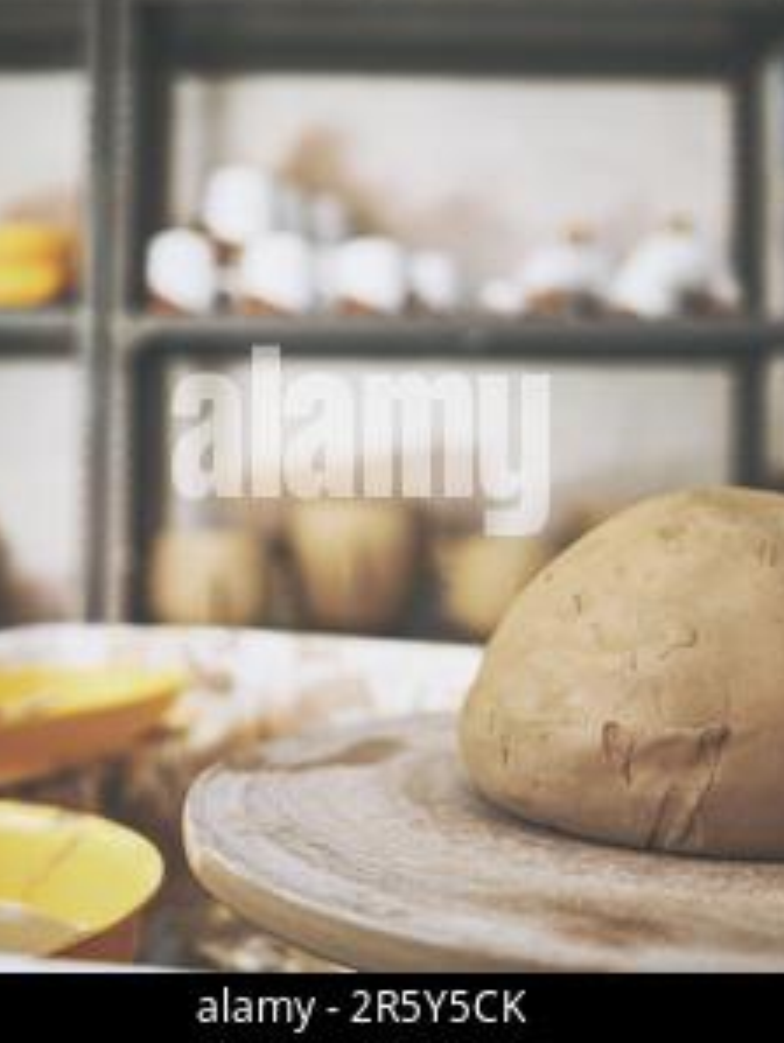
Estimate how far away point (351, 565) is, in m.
1.924
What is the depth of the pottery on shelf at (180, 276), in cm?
185.9
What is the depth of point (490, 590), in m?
1.866
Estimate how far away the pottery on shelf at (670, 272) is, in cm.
187.9
